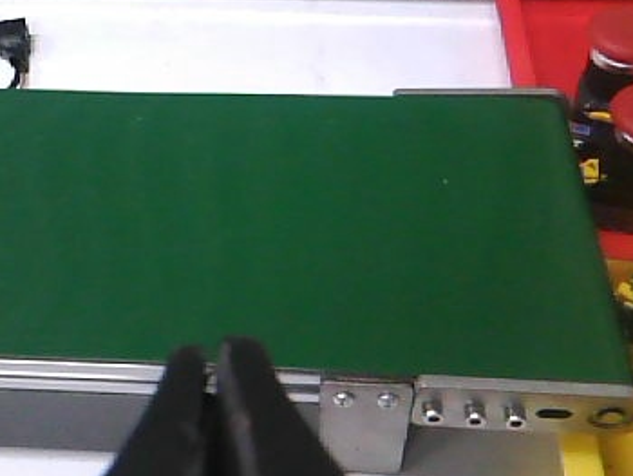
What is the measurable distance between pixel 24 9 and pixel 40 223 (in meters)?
0.27

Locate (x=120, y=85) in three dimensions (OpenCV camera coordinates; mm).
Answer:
(-118, -92, 526)

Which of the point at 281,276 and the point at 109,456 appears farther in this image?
the point at 109,456

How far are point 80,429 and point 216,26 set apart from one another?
11.63 inches

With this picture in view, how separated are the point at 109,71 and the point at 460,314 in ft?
0.96

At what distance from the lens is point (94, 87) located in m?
0.52

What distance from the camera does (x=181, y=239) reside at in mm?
362

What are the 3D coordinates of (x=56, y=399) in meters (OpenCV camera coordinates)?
(-0.100, 0.062, 0.341)

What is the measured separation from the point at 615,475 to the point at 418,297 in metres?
0.11

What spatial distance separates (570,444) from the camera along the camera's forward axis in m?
0.36

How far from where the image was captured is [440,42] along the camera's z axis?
0.55m

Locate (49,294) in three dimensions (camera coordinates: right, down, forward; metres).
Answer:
(-0.104, 0.022, 0.342)

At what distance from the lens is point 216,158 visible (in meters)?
0.39

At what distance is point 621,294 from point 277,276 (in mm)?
146

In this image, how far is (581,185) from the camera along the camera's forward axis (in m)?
0.39

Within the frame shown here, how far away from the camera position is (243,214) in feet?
1.22

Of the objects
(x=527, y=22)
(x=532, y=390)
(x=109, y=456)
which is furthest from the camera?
(x=527, y=22)

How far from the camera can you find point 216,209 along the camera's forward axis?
1.222 feet

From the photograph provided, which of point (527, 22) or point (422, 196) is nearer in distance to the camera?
point (422, 196)

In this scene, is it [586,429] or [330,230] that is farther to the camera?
[330,230]

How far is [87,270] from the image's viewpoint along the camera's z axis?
35.0cm

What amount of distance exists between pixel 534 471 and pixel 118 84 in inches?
12.32

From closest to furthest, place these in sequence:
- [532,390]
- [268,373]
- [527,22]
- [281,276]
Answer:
[268,373], [532,390], [281,276], [527,22]
